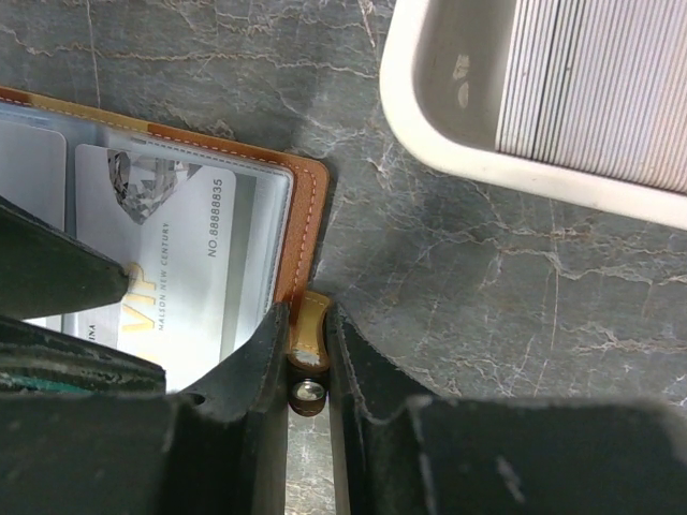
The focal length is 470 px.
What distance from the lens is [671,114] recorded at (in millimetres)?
79

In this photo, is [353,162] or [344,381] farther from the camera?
[353,162]

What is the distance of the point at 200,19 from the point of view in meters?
0.134

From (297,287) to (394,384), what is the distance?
0.071 meters

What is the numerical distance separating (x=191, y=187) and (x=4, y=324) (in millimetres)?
67

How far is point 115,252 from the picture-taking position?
0.148 meters

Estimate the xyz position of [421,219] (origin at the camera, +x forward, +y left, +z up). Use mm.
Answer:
(143, -23, 12)

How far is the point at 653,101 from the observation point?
7.9cm

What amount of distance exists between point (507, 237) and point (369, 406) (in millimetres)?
88

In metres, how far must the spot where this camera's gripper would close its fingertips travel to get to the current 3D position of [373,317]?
0.021

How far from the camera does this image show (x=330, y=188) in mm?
143

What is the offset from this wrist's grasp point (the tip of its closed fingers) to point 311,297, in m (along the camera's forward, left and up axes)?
(0.001, -0.001, 0.004)

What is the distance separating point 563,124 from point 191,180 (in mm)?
103

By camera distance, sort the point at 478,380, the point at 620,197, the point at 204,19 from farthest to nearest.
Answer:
the point at 478,380 > the point at 204,19 > the point at 620,197

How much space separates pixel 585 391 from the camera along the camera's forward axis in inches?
5.99

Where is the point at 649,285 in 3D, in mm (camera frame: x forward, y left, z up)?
(141, -90, -8)

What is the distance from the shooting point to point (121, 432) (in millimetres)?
31

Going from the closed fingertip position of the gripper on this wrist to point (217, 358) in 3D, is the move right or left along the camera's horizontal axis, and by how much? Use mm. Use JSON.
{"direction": "left", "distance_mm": 32}

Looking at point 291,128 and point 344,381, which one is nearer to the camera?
point 344,381

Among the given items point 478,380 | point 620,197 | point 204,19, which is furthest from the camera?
point 478,380

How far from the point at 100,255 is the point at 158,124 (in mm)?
45

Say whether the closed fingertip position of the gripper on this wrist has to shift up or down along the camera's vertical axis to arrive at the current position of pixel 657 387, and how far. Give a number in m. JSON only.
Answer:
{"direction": "down", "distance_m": 0.023}

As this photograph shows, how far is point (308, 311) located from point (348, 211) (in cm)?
3.3

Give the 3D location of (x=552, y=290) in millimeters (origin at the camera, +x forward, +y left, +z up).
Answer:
(145, -63, -10)

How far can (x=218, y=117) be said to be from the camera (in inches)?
5.54

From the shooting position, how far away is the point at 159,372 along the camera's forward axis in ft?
0.383

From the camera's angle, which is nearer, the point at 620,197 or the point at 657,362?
the point at 620,197
